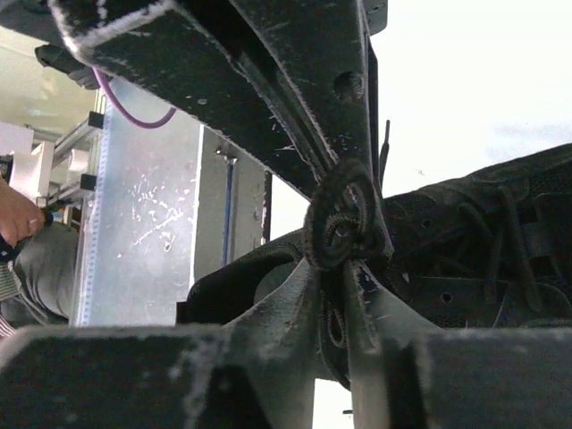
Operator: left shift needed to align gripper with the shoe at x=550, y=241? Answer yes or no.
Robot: No.
